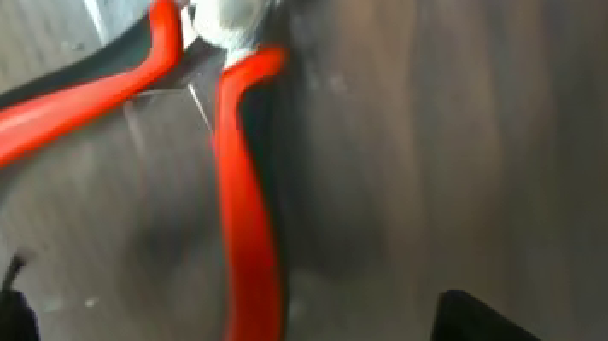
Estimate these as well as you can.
Quick one: depth of the spot at pixel column 0, row 17?

~10.3 centimetres

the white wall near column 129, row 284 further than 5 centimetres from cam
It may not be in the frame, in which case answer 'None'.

None

How far is the pliers near column 236, row 171 from where the picture was taken? It may not be in the frame, in which case answer 'None'.

~10.7 centimetres

What is the Euclidean distance between the spot at pixel column 306, row 53 and the spot at pixel column 501, row 120?

~4.4 centimetres

